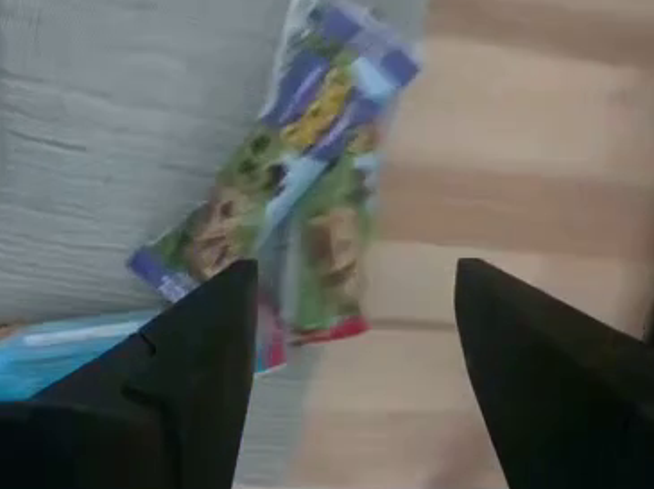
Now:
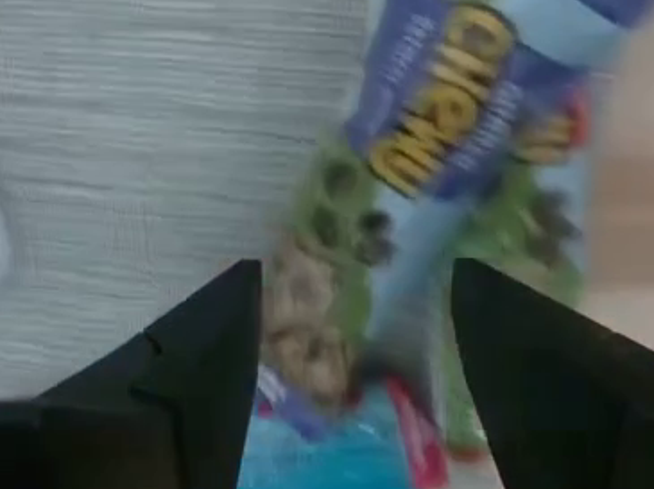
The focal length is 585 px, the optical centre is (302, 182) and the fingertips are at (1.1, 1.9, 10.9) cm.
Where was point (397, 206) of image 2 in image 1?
[289, 162]
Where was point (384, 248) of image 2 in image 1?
[277, 187]
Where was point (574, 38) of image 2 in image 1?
[378, 90]
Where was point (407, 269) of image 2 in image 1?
[290, 197]
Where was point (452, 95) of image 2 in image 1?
[326, 103]
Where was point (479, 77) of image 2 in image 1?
[335, 100]
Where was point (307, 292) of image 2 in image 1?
[229, 211]
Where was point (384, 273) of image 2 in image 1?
[274, 201]
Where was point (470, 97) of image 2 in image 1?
[334, 105]
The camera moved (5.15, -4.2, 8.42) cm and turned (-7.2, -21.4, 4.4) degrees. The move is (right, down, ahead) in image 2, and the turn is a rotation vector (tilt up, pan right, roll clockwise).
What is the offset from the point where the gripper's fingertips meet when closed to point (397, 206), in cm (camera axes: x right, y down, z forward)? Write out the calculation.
In image 1: (289, 162)
Lens distortion: small
Corrected for the turn = (289, 162) rotated by (7.2, 21.4, -4.4) degrees = (513, 75)
Shift in y = 75 - 206 = -131 px
Pixels from centre = 75 - 182 = -107 px
Depth = (focal length · move down - pixels from centre · move ahead) / shift = (585 · (-4.2) - (-107) · 8.42) / (-131) = (-2457 - (-900.94)) / (-131) = -1556.06 / (-131) = 11.9 cm
Right of the camera = (x - centre x) · depth / focal length = (397 - 302) · 11.9 / 585 = 1.9 cm
Down from the camera = (y - centre y) · depth / focal length = (206 - 182) · 11.9 / 585 = 0.5 cm
Offset = (right, down, depth) - fingertips = (1.9, 0.5, 11.9) - (1.1, 1.9, 10.9) = (0.8, -1.4, 1.0) cm
Between the fingers? maybe
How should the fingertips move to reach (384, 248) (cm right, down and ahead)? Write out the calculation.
In image 1: (277, 187)
Lens distortion: small
Corrected for the turn = (277, 187) rotated by (7.2, 21.4, -4.4) degrees = (501, 104)
Shift in y = 104 - 248 = -144 px
Pixels from centre = 104 - 182 = -78 px
Depth = (focal length · move down - pixels from centre · move ahead) / shift = (585 · (-4.2) - (-78) · 8.42) / (-144) = (-2457 - (-656.76)) / (-144) = -1800.24 / (-144) = 12.5 cm
Right of the camera = (x - centre x) · depth / focal length = (384 - 302) · 12.5 / 585 = 1.8 cm
Down from the camera = (y - centre y) · depth / focal length = (248 - 182) · 12.5 / 585 = 1.4 cm
Offset = (right, down, depth) - fingertips = (1.8, 1.4, 12.5) - (1.1, 1.9, 10.9) = (0.7, -0.5, 1.6) cm
Between the fingers? no
